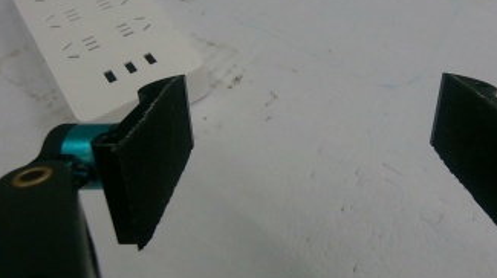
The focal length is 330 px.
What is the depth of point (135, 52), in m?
0.230
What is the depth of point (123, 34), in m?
0.242
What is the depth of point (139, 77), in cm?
21.6
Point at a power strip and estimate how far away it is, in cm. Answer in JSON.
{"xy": [92, 22], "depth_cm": 25.1}
